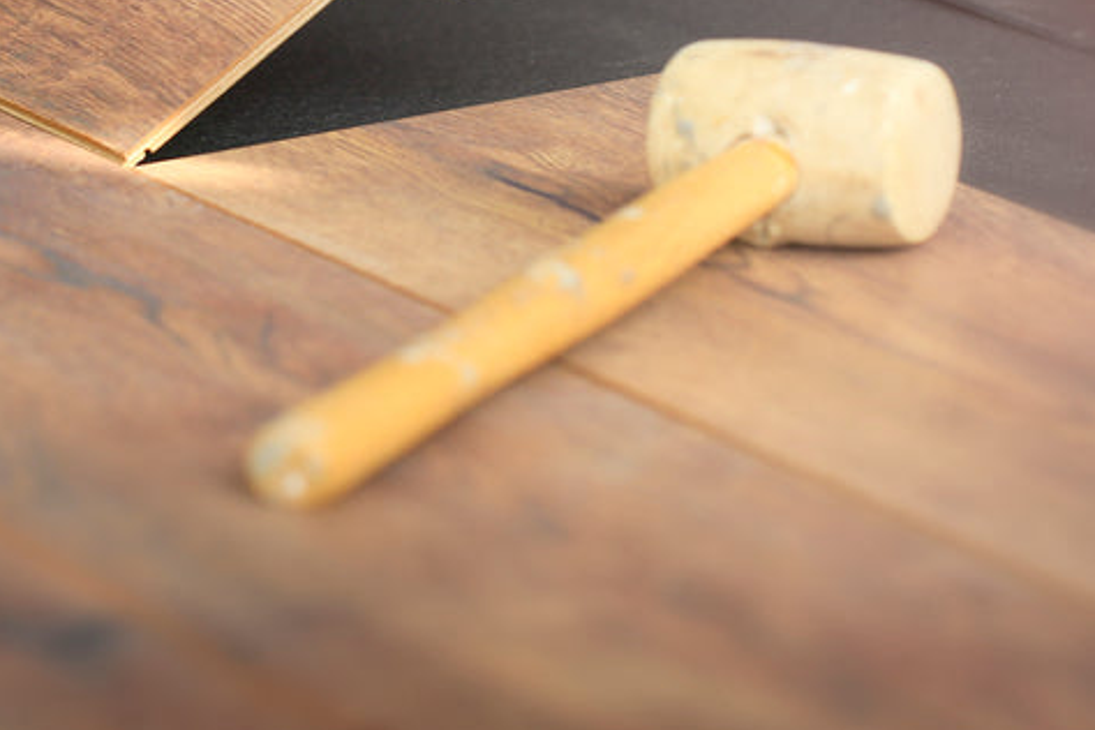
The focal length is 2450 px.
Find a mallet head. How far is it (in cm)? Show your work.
Location: (823, 128)
Edges: (654, 88), (957, 174)
Apparent size = √((957 - 654)² + (174 - 88)²) = 315 px
True size ≈ 10.5 cm
Distance from the camera = focal length × true size / apparent size = 2450 × 10.5 / 315 = 81.7 cm
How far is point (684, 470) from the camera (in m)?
0.739
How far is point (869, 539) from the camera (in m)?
0.716
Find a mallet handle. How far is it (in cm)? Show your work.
Location: (514, 326)
Edges: (255, 493), (795, 160)
Apparent size = √((795 - 255)² + (493 - 160)²) = 634 px
True size ≈ 19.3 cm
Distance from the camera = focal length × true size / apparent size = 2450 × 19.3 / 634 = 74.6 cm
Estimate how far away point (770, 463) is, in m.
0.744
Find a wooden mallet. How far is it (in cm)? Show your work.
Location: (703, 199)
Edges: (252, 483), (939, 68)
Apparent size = √((939 - 252)² + (483 - 68)²) = 803 px
True size ≈ 26.4 cm
Distance from the camera = focal length × true size / apparent size = 2450 × 26.4 / 803 = 80.5 cm
